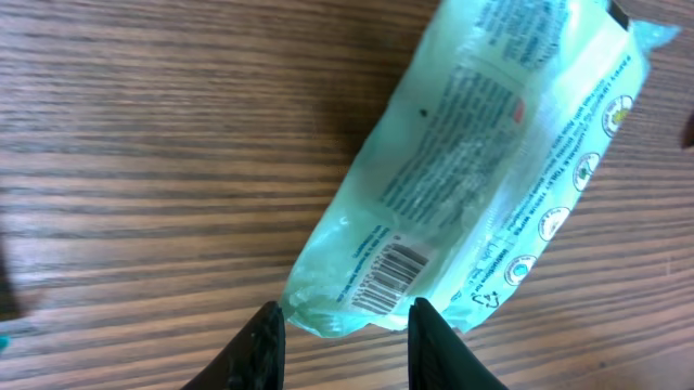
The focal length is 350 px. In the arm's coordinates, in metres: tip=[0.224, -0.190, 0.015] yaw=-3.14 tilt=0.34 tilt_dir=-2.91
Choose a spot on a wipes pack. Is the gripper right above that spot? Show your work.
Wipes pack: at (477, 184)
Spot straight below the gripper: (335, 300)
Offset right in the image ≈ 0.038 m
Offset up in the image ≈ 0.034 m
Image right, in the arm's axes = (cos(yaw), sin(yaw)) = (cos(-3.14), sin(-3.14)) = (-1.000, -0.002)
Image up, in the arm's axes = (-sin(yaw), cos(yaw)) = (0.002, -1.000)
Move = offset right × image right + offset up × image up = 0.038 × (-1.000, -0.002) + 0.034 × (0.002, -1.000) = (-0.038, -0.034) m
Goal = tip + move = (0.224, -0.190) + (-0.038, -0.034) = (0.186, -0.224) m
Distance to move = √((-0.038)² + (-0.034)²) = 0.051 m
Lined up (within 0.02 m)? 0.051 ≥ 0.02, so no
